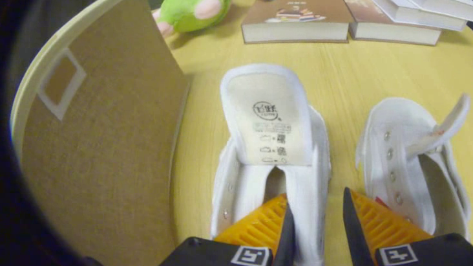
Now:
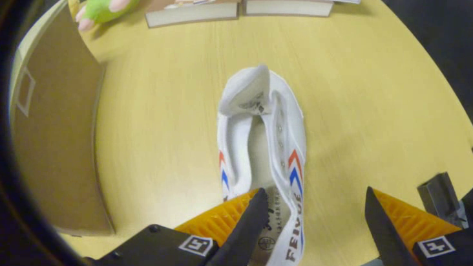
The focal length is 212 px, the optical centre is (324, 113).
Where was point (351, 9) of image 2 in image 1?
[456, 38]
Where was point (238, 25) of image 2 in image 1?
[350, 49]
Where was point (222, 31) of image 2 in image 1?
[333, 54]
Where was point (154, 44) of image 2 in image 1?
[252, 62]
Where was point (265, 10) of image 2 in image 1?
[375, 35]
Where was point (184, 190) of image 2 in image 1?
hidden
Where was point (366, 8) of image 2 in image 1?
[463, 36]
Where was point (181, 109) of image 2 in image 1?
hidden
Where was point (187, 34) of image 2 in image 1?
[293, 54]
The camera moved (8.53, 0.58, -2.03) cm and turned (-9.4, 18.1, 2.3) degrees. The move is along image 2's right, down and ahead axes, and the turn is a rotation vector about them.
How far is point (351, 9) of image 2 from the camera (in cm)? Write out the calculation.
Match in image 1: (456, 38)
Lens distortion: too large to triangulate
Estimated depth: about 43.9 cm
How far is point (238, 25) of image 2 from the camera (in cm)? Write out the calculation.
Match in image 1: (350, 49)
Lens distortion: too large to triangulate
Estimated depth: about 31.0 cm
